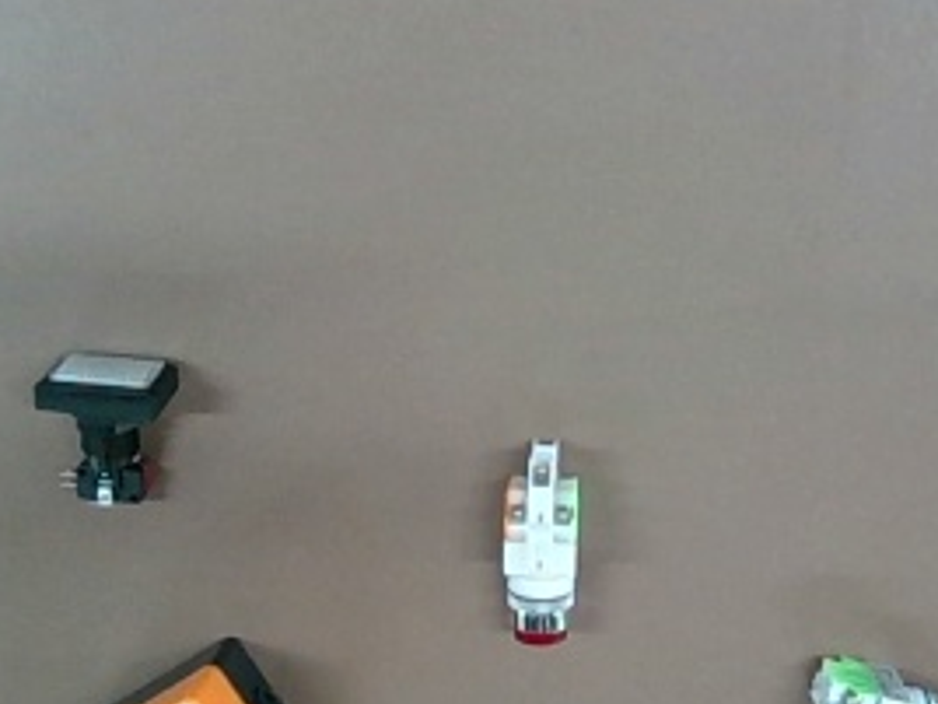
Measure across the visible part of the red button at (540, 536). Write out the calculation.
Physical span ≈ 8.4 cm
Edges: (540, 443), (540, 642)
Apparent span = 642 - 443 = 199 px
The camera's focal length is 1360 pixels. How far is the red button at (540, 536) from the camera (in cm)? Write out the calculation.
Depth = focal length * physical span / apparent span = 1360 * 8.4 / 199 = 57.4 cm
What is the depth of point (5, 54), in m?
0.554
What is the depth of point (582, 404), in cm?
57.8
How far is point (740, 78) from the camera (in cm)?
55.4
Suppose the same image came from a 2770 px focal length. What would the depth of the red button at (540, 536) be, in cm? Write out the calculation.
Depth = focal length * physical span / apparent span = 2770 * 8.4 / 199 = 116.9 cm
